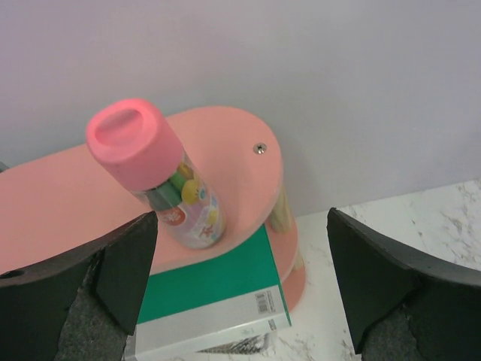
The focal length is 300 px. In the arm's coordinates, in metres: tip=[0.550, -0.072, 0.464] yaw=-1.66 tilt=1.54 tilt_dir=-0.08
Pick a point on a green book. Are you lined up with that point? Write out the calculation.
Green book: pixel (221, 300)
Where the gripper would land if it went straight down: (307, 349)
Offset right in the picture ≈ -0.088 m
Offset up in the picture ≈ 0.030 m
Picture right, in the arm's axes = (cos(yaw), sin(yaw)) = (cos(-1.66), sin(-1.66)) = (-0.089, -0.996)
Picture up, in the arm's axes = (-sin(yaw), cos(yaw)) = (0.996, -0.089)
Move = offset right × picture right + offset up × picture up = -0.088 × (-0.089, -0.996) + 0.030 × (0.996, -0.089) = (0.038, 0.085) m
New position = tip + move = (0.550, -0.072) + (0.038, 0.085) = (0.588, 0.013) m
Length of the move = √(0.038² + 0.085²) = 0.093 m
Lined up (within 0.02 m)? 0.093 ≥ 0.02, so no
